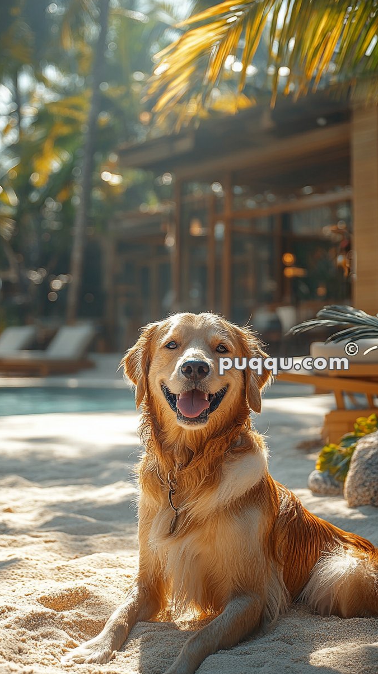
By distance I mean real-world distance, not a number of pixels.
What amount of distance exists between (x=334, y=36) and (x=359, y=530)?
3189 millimetres

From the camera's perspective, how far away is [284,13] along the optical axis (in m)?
4.48

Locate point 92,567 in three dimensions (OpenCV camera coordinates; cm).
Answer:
(-46, 110, 318)

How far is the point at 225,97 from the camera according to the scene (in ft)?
64.1

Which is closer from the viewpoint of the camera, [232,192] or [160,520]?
[160,520]

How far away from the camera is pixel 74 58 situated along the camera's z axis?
1205 inches

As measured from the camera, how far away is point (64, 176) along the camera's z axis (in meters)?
22.6

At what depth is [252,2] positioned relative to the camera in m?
4.39

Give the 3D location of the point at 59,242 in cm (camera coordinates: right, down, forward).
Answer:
(-480, -352, 2459)

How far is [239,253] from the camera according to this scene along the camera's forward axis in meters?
19.7

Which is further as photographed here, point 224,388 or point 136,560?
point 136,560

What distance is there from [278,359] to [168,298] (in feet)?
61.5

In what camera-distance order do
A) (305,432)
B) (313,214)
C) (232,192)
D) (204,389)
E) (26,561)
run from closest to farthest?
(204,389) < (26,561) < (305,432) < (232,192) < (313,214)

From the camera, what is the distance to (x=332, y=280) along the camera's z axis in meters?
17.5

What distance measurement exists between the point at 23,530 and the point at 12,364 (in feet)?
44.4

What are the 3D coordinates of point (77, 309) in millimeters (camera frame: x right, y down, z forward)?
(-3241, -803, 19188)

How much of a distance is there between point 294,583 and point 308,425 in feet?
15.9

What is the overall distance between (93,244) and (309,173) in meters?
12.5

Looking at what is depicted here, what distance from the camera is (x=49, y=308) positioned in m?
25.3

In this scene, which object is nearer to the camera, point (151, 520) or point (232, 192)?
point (151, 520)

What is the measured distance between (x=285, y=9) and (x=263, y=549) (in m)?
3.57

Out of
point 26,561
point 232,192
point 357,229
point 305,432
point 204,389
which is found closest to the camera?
point 204,389

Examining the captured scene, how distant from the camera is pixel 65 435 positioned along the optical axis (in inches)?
285
